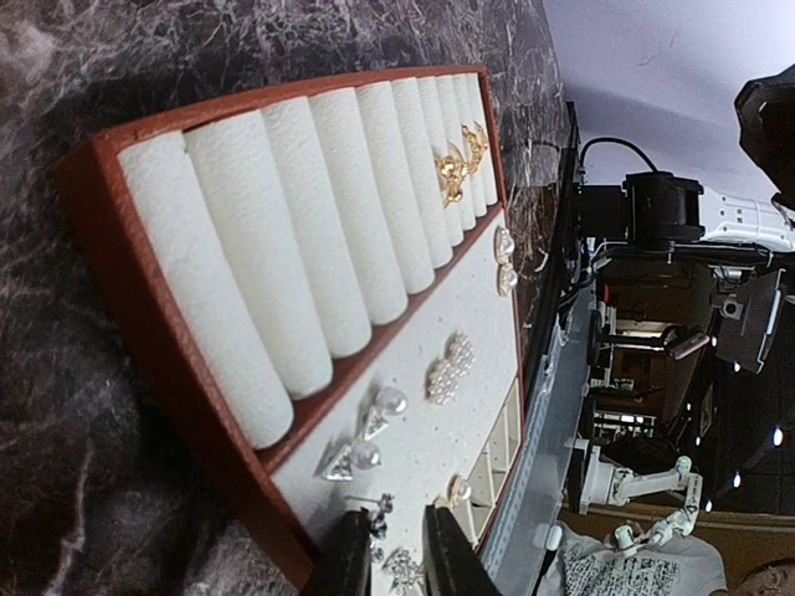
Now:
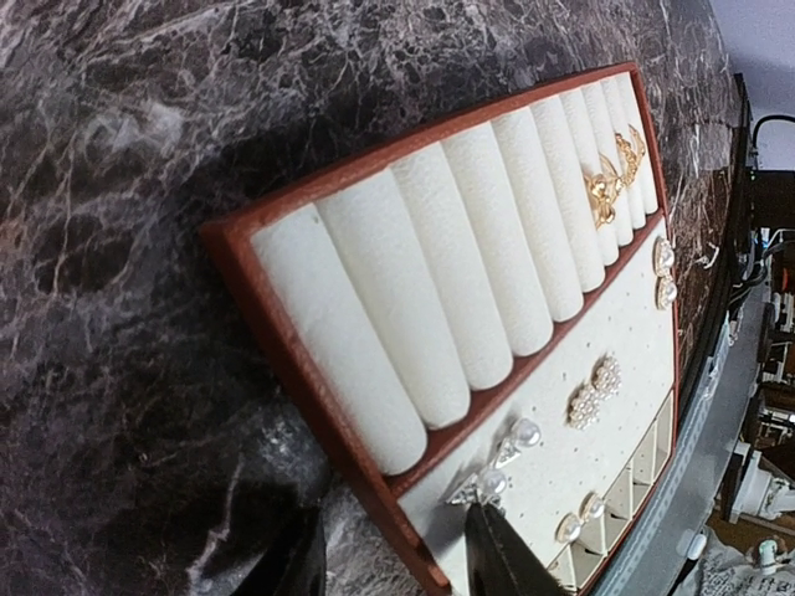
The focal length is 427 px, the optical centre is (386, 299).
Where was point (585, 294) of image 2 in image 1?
[436, 270]
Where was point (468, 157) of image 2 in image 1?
[333, 116]
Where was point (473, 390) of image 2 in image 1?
[335, 358]
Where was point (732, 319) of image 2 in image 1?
[562, 321]
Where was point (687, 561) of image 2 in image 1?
[547, 553]
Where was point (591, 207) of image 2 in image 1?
[440, 188]
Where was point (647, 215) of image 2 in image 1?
[488, 206]
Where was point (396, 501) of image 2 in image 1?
[269, 477]
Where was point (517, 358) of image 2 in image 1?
[375, 326]
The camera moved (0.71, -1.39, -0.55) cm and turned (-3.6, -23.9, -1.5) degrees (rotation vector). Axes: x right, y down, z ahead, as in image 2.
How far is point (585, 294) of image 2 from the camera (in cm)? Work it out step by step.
In image 1: (436, 270)
Lens distortion: too large to triangulate
Estimated depth ≈ 11.6 cm
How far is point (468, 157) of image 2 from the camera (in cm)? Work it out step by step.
In image 1: (333, 116)
Lens distortion: too large to triangulate
Estimated depth ≈ 8.4 cm
